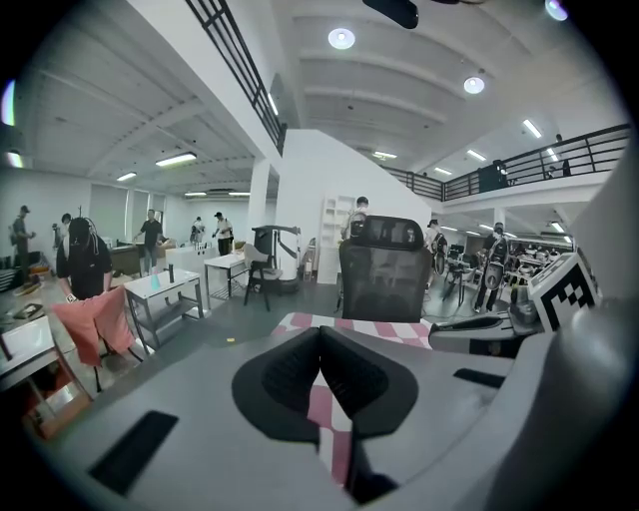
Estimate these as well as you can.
Could you estimate how far the spot at pixel (244, 155) is from the camera?
A) 2.87 metres
B) 4.75 metres
C) 1.74 metres
-> A)
How far away from the viewer does the spot at pixel (197, 161) sit?
A) 1.31 metres
B) 2.86 metres
-> B)
Compute the depth of the spot at pixel (384, 208) in camera coordinates.
A) 1.87 metres
B) 0.99 metres
C) 6.60 metres
D) 3.51 metres
-> D)
I'm trying to figure out how much farther back the spot at pixel (181, 255) is than the spot at pixel (318, 312). Any idea?
A) 2.31 metres
B) 1.43 metres
-> B)
